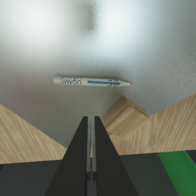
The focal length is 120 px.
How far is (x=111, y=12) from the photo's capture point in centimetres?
10.7

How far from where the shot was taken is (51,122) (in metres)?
0.176

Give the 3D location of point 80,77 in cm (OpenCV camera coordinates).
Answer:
(-2.0, -2.3, 13.4)

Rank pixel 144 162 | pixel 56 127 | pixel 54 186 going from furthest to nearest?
pixel 144 162 → pixel 56 127 → pixel 54 186

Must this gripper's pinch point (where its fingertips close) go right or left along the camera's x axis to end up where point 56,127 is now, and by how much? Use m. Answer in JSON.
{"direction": "left", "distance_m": 0.060}

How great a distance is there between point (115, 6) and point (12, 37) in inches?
4.09

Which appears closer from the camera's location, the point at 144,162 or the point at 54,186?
the point at 54,186

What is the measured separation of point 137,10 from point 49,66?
0.104 meters

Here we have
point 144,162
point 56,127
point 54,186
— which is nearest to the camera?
point 54,186

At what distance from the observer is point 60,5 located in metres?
0.102

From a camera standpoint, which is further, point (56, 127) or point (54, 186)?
point (56, 127)

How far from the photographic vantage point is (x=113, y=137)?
0.200 m

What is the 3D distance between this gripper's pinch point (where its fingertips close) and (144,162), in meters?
0.592

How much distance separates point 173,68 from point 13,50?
0.179m

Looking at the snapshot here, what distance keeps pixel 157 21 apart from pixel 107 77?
7.2 centimetres

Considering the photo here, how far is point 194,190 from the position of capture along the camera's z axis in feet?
1.027

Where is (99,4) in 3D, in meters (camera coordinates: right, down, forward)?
(0.001, -0.083, 0.104)

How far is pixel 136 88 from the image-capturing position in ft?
0.494

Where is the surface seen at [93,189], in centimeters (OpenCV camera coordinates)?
(-2.1, 37.5, 47.5)

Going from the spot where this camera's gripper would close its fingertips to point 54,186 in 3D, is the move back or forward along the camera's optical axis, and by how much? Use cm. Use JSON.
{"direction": "back", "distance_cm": 4.4}

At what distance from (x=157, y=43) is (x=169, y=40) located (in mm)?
12

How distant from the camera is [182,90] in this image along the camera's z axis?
15.5cm

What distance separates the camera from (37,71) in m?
0.132

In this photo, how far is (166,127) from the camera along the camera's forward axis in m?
0.193

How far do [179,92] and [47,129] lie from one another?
7.80 inches
